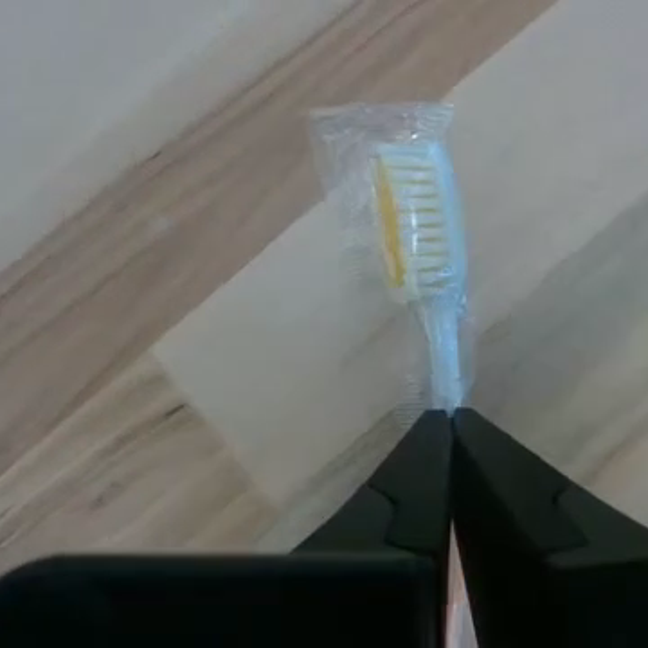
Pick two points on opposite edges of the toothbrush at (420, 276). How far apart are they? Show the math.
Actual span: about 1.7 cm
Edge pixels: (387, 281), (466, 271)
Apparent span = sqrt((466 - 387)^2 + (281 - 271)^2) = 80 px
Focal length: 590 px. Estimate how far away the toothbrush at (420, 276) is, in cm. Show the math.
Distance = focal length * actual span / apparent span = 590 * 1.7 / 80 = 12.5 cm
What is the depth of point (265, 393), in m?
0.125
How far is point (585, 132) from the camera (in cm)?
12.6
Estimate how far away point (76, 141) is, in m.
0.130
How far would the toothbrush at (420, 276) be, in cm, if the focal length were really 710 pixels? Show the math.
Distance = focal length * actual span / apparent span = 710 * 1.7 / 80 = 15.1 cm
